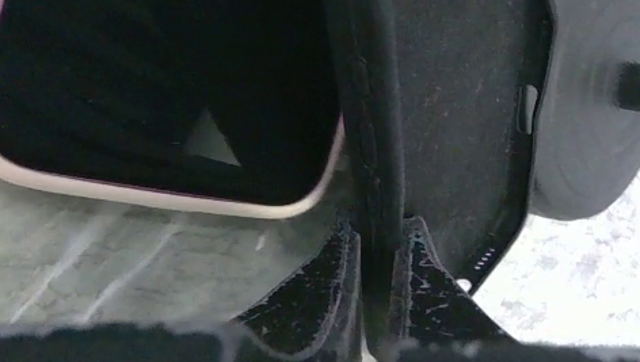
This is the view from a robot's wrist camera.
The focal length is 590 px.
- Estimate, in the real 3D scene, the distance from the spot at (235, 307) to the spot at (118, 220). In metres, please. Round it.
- 0.04 meters.
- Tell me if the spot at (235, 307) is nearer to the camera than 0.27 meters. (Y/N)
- Y.
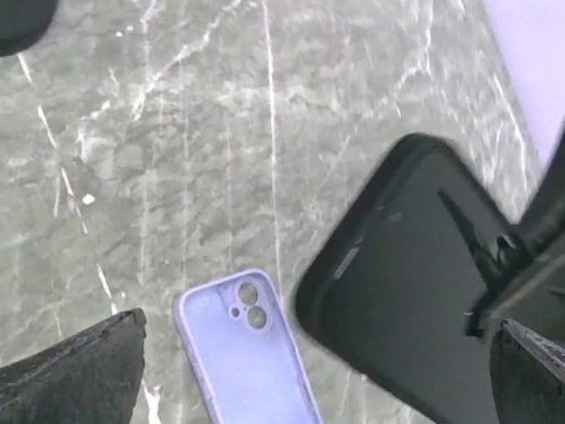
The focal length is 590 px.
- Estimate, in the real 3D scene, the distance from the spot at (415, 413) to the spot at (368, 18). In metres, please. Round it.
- 0.38 meters.
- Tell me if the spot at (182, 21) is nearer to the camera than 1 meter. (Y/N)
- Y.
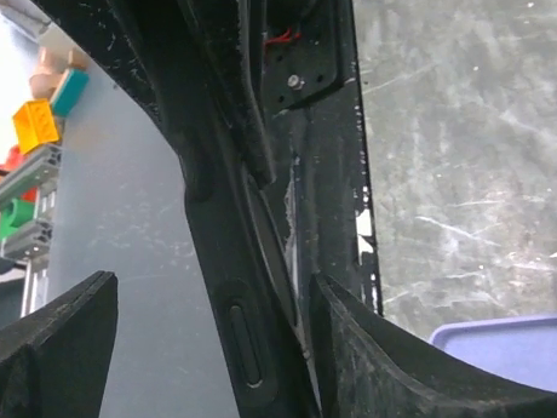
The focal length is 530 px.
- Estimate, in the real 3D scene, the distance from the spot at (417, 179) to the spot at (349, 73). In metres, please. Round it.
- 0.11 meters.
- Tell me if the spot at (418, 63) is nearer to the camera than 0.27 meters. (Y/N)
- N.
